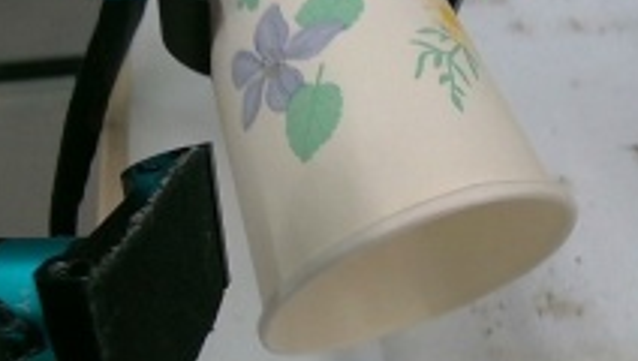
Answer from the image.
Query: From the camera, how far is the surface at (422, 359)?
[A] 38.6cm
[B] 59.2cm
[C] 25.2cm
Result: [C] 25.2cm
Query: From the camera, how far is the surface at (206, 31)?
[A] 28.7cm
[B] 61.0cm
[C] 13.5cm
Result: [C] 13.5cm
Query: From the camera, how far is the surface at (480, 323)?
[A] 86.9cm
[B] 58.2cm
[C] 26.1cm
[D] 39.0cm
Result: [C] 26.1cm
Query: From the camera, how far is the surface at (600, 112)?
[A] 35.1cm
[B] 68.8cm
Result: [A] 35.1cm
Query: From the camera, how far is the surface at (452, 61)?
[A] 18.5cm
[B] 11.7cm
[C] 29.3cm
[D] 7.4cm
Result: [B] 11.7cm
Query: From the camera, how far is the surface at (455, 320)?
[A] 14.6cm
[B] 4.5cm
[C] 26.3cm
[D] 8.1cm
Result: [C] 26.3cm
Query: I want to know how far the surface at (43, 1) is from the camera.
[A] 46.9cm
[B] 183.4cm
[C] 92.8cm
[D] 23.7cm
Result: [B] 183.4cm
